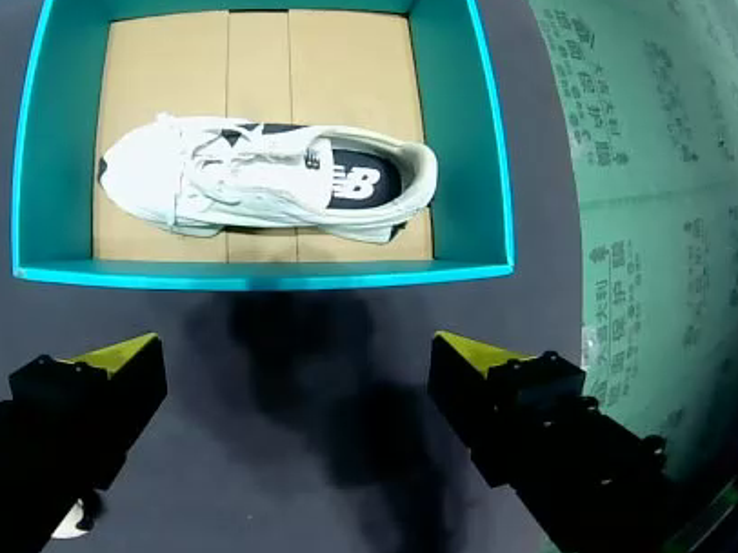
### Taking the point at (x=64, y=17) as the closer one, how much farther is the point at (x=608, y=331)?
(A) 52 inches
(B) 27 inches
A

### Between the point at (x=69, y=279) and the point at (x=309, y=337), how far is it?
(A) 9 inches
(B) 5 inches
A

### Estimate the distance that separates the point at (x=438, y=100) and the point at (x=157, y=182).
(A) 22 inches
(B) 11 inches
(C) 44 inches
B

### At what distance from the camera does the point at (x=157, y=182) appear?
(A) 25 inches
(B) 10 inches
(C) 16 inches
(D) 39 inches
B

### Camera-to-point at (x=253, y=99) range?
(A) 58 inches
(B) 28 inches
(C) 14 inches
C

